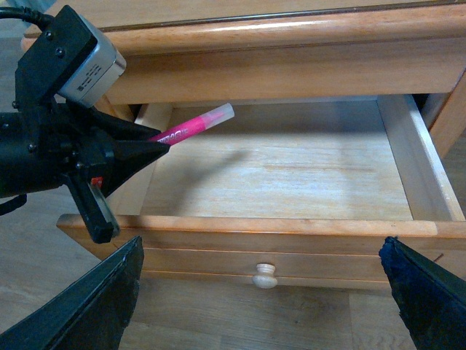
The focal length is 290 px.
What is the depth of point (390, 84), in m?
0.291
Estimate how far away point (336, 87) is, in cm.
29.9
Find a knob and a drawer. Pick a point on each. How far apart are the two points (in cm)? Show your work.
Knob: at (265, 275), depth ~ 27.1 cm
Drawer: at (291, 179), depth ~ 38.5 cm
Offset in the image plane ~ 10.2 cm
Depth offset = 38.5 - 27.1 = 11.4 cm
Total distance = sqrt(offset in the image plane**2 + depth offset**2) = sqrt(10.2**2 + 11.4**2) = 15.3 cm
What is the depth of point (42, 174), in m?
0.200
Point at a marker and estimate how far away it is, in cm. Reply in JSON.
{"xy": [193, 125], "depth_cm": 29.5}
